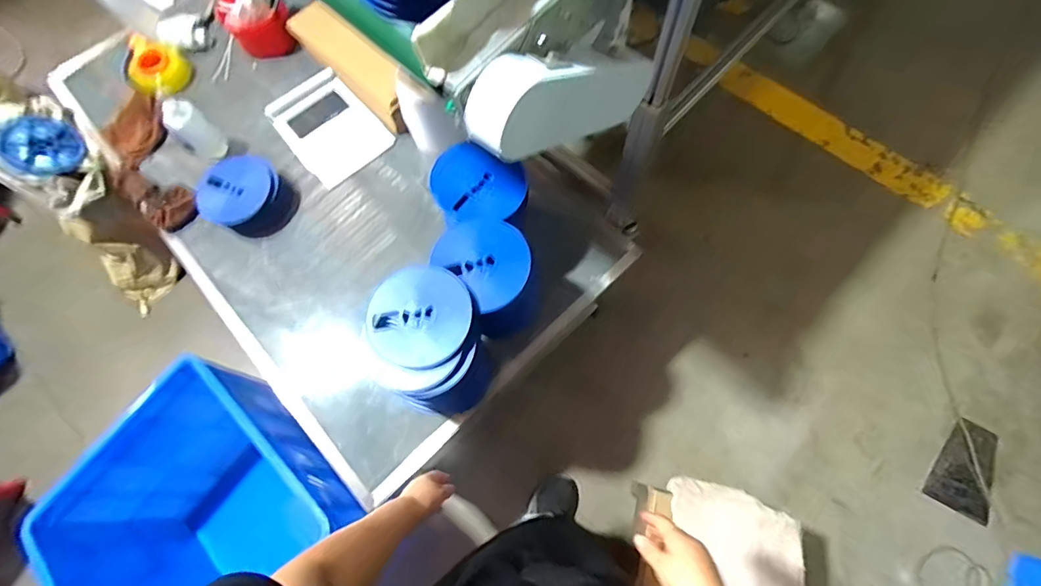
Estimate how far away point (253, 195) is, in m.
1.029
